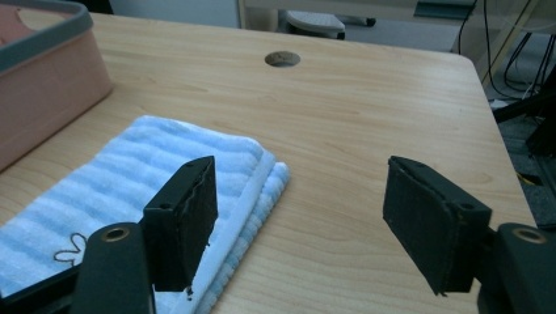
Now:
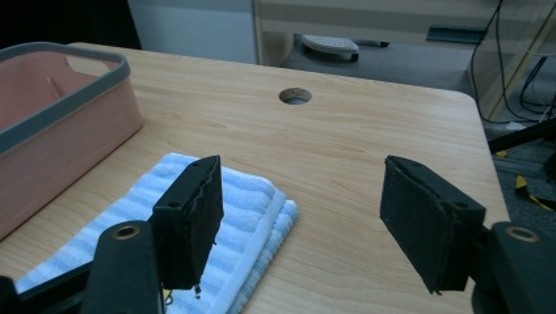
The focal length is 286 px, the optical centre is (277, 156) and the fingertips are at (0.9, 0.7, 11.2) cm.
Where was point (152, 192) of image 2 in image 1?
[122, 157]
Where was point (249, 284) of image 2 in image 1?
[236, 253]
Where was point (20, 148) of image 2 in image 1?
out of view
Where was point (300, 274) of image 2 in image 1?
[294, 241]
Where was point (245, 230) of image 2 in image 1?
[230, 194]
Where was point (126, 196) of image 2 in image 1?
[90, 163]
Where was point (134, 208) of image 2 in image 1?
[99, 174]
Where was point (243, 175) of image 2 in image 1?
[226, 137]
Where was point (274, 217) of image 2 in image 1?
[263, 180]
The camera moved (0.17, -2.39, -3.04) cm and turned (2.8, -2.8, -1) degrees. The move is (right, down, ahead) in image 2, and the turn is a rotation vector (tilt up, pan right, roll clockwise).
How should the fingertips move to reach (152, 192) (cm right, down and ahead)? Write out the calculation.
Same point in image 1: (122, 157)
Lens distortion: small
With the camera's turn undone = (122, 157) rotated by (-2.8, 2.8, 1) degrees = (139, 168)
Shift in y = 168 - 192 = -24 px
Pixels from centre = 168 - 156 = 12 px
Depth = (focal length × move down - pixels from centre × move ahead) / shift = (286 × (-2.39) - 12 × (-3.04)) / (-24) = (-683.54 - (-36.48)) / (-24) = -647.06 / (-24) = 27.0 cm
Right of the camera = (x - centre x) × depth / focal length = (152 - 277) × 27.0 / 286 = -11.8 cm
Down from the camera = (y - centre y) × depth / focal length = (192 - 156) × 27.0 / 286 = 3.4 cm
From the fingertips = (right, down, depth) - fingertips = (-11.8, 3.4, 27.0) - (0.9, 0.7, 11.2) = (-12.7, 2.7, 15.8) cm
Between the fingers? no
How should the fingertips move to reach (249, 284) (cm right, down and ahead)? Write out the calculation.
Same point in image 1: (236, 253)
Lens distortion: small, but the shift is too small to rely on once the turn is undone
Estimated depth ≈ 20.9 cm
Right of the camera = (x - centre x) × depth / focal length = (249 - 277) × 20.9 / 286 = -2.0 cm
Down from the camera = (y - centre y) × depth / focal length = (284 - 156) × 20.9 / 286 = 9.4 cm
From the fingertips = (right, down, depth) - fingertips = (-2.0, 9.4, 20.9) - (0.9, 0.7, 11.2) = (-2.9, 8.7, 9.7) cm
Between the fingers? no
